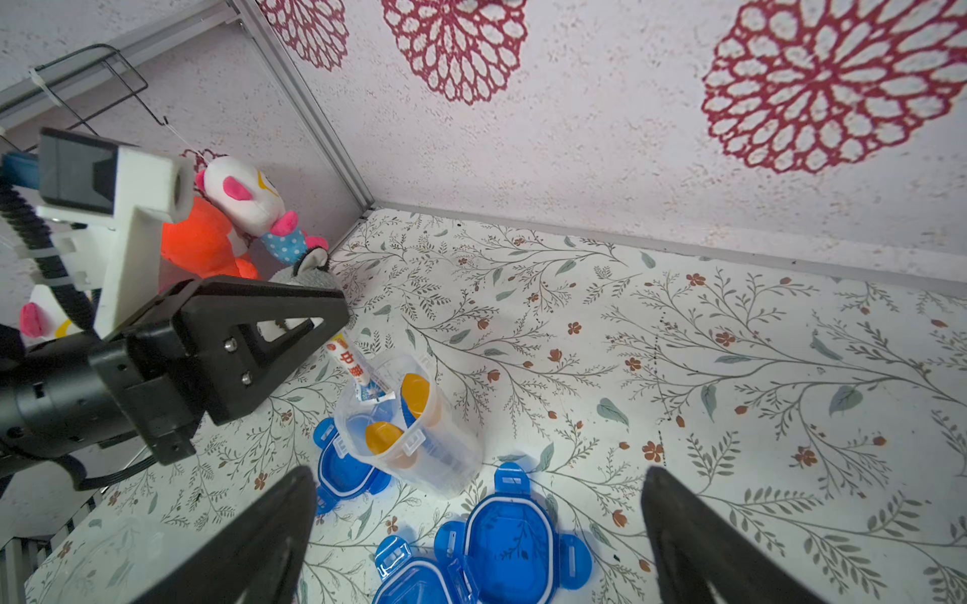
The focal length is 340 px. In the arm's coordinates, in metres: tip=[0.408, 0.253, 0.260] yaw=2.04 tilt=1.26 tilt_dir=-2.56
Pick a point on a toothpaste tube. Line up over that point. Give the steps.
Toothpaste tube: at (352, 363)
Going straight down, the gripper lands at: (582, 593)
Gap right in the picture ~ -0.125 m
Gap up in the picture ~ 0.109 m
Picture right, in the arm's axes = (cos(yaw), sin(yaw)) = (cos(2.04), sin(2.04)) = (-0.452, 0.892)
Picture up, in the arm's axes = (-sin(yaw), cos(yaw)) = (-0.892, -0.452)
Move = gap right * picture right + gap up * picture up = -0.125 * (-0.452, 0.892) + 0.109 * (-0.892, -0.452) = (-0.041, -0.161) m
New position = tip + move = (0.408, 0.253) + (-0.041, -0.161) = (0.367, 0.092) m
Distance to move = sqrt((-0.041)**2 + (-0.161)**2) = 0.166 m
Already lined up (within 0.02 m)? 0.166 >= 0.02, so no
